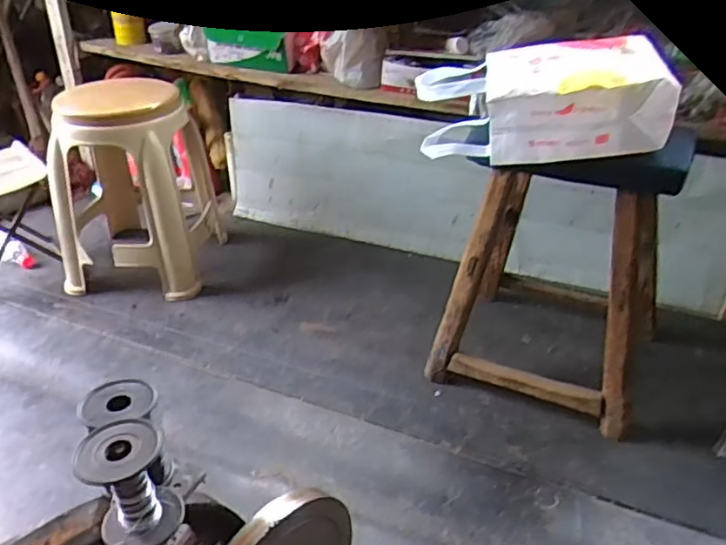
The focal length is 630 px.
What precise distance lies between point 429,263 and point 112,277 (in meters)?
0.696

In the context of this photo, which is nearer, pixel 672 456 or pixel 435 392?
pixel 672 456

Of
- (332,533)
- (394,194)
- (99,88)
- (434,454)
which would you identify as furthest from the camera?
(394,194)

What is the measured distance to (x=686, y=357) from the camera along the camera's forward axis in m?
1.051

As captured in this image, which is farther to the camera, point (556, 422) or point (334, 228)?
point (334, 228)

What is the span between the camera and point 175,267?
130.8 cm

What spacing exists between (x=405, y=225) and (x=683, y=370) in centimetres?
63.5

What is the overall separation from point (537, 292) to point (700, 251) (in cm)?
29.3

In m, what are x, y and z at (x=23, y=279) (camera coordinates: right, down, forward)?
(-0.746, 0.014, 1.382)

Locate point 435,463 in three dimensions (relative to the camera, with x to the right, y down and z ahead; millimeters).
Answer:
(117, 308, 1015)

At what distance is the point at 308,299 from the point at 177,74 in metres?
0.748

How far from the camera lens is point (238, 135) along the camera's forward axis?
4.884 feet

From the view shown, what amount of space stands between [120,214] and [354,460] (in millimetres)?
840

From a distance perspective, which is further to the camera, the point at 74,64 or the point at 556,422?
the point at 74,64

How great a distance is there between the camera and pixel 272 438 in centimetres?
106.4

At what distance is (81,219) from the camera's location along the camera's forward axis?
1.474 meters

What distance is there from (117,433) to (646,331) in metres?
0.972

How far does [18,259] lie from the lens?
1408mm

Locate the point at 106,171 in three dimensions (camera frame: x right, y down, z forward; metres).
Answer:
(-0.589, -0.233, 1.448)

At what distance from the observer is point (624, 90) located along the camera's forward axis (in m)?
0.793

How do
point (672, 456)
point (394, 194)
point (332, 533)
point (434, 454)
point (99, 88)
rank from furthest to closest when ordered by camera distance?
point (394, 194) → point (99, 88) → point (434, 454) → point (672, 456) → point (332, 533)

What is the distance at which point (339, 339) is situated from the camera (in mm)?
1236

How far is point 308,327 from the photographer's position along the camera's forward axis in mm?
1250
